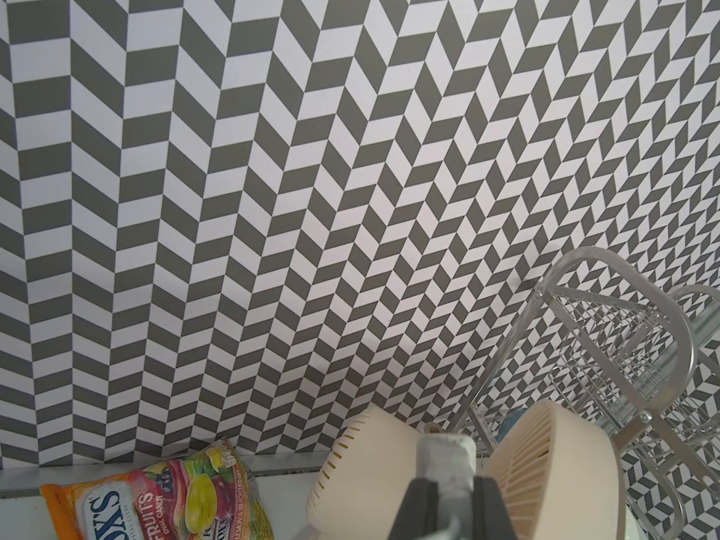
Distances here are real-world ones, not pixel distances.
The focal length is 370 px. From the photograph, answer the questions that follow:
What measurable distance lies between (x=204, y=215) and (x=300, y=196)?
0.072 m

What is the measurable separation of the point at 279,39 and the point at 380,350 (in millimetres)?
317

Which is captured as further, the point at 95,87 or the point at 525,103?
the point at 525,103

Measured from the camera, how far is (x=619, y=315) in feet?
1.800

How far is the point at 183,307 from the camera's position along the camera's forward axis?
1.129 feet

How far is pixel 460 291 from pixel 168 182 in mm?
301

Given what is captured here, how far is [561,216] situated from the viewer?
0.389 metres

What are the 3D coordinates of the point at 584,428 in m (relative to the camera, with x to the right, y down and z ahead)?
(0.146, 0.096, 0.223)

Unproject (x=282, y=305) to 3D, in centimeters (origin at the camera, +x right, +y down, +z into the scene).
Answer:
(-7.2, 3.1, 37.0)

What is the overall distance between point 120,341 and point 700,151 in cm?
63.2

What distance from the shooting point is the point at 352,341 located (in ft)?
1.399

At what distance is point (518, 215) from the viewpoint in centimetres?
37.2

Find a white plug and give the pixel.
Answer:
[447,451]

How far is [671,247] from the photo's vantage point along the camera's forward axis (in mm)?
479

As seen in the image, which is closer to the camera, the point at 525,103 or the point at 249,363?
the point at 525,103

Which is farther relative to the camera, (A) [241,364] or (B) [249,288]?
(A) [241,364]

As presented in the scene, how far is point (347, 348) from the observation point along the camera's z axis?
0.429 m

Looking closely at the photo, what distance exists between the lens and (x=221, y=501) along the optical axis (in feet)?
1.347
